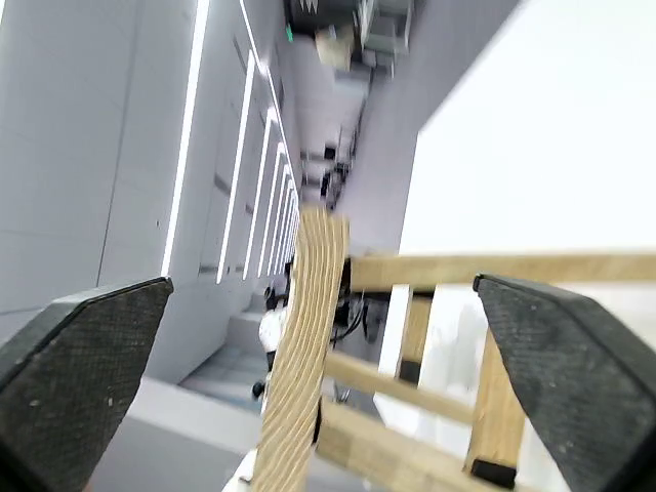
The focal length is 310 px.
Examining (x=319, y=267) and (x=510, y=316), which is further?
(x=319, y=267)

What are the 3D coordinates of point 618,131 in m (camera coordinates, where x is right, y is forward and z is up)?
(0.241, 0.254, 0.110)

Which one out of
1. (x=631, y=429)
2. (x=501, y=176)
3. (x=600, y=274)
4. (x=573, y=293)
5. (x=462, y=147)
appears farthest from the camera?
(x=462, y=147)

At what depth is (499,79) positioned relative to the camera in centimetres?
46.7

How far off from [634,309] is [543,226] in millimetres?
136

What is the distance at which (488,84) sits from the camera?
0.497 m

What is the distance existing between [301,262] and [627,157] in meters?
0.276

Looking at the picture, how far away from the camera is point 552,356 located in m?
0.063

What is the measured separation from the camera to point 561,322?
0.061m

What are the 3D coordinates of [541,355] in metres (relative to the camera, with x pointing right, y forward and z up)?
(0.046, 0.067, -0.019)

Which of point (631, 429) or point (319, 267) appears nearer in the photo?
point (631, 429)

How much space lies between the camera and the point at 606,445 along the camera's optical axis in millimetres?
49

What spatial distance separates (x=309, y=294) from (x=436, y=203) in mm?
565

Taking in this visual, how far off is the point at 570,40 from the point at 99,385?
484 millimetres

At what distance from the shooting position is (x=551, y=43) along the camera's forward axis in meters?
0.358

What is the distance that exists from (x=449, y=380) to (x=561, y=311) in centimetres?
44.7

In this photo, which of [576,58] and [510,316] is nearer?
[510,316]

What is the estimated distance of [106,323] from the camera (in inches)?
2.71

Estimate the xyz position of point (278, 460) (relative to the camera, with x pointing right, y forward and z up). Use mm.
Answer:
(-22, 141, -88)

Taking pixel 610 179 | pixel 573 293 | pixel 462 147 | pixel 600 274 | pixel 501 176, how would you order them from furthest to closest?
1. pixel 462 147
2. pixel 501 176
3. pixel 610 179
4. pixel 600 274
5. pixel 573 293

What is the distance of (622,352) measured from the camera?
49 millimetres

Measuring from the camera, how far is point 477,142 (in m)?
0.506
